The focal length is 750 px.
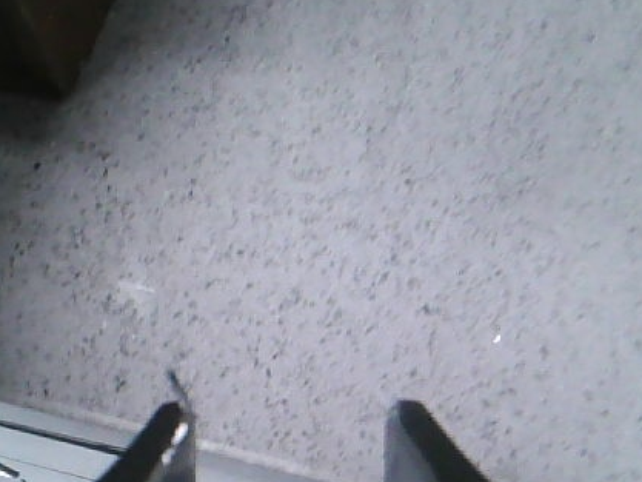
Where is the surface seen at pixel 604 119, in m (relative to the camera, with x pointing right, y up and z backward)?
(0.114, 0.049, -0.311)

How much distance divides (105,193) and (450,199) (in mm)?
134

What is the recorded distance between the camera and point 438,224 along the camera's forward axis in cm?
29.0

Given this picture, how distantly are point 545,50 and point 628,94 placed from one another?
39 millimetres

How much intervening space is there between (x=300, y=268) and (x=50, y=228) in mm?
97

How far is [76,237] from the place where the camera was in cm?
28.4

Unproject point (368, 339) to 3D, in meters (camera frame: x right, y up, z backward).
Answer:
(0.017, -0.035, -0.268)

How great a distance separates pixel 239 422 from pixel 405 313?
71mm

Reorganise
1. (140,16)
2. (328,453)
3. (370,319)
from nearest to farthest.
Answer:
1. (328,453)
2. (370,319)
3. (140,16)

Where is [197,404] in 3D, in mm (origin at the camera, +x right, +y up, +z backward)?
(-42, -56, -257)

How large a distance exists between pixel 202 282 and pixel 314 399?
60mm

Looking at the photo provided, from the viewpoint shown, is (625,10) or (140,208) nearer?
(140,208)

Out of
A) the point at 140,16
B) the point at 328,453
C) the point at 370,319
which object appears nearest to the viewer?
the point at 328,453

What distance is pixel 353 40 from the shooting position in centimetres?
32.9

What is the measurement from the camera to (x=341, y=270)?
0.280 meters

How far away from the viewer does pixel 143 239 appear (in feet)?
0.933

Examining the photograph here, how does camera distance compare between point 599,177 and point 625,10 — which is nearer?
point 599,177

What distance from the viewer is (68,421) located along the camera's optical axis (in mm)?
260

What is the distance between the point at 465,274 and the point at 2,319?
170 mm

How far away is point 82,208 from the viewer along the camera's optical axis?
0.290 metres

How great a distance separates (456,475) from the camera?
9.2 cm

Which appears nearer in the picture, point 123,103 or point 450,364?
point 450,364

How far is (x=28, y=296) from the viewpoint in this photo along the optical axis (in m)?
0.274
